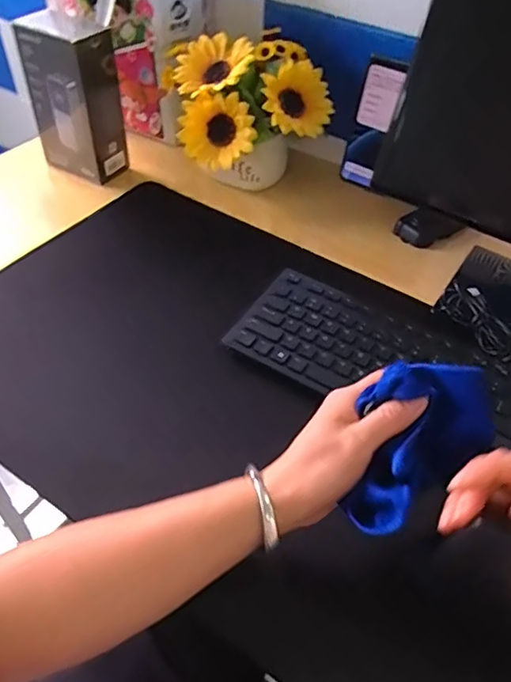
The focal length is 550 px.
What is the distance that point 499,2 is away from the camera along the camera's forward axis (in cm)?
48.4

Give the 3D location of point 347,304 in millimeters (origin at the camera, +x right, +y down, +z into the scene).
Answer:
(96, -38, 569)

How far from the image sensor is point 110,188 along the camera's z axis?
28.98 inches

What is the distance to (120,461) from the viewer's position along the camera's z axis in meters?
0.732

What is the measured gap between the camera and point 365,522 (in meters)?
0.349

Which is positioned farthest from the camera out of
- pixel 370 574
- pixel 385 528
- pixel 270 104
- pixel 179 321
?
pixel 179 321

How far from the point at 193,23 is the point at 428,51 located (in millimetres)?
344

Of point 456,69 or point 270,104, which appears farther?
point 270,104

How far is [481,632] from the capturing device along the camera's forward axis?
1.299 ft

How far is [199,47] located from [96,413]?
0.464m

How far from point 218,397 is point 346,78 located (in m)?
0.449

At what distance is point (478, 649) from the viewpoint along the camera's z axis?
1.288 feet

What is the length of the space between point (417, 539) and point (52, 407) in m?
0.450

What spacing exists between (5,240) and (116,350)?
0.270m

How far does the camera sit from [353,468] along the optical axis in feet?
1.170

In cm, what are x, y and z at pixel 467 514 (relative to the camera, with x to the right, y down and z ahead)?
(12.1, 9.9, 31.3)

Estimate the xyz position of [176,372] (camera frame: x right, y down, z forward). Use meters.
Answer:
(-0.106, 0.042, 0.728)

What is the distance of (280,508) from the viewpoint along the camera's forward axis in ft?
1.196

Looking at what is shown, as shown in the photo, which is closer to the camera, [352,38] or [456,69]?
[456,69]

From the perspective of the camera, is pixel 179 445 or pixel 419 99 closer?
pixel 419 99

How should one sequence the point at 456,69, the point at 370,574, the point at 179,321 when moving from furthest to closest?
the point at 179,321 > the point at 456,69 > the point at 370,574

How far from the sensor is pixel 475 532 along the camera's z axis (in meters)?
0.419

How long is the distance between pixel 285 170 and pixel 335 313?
302mm
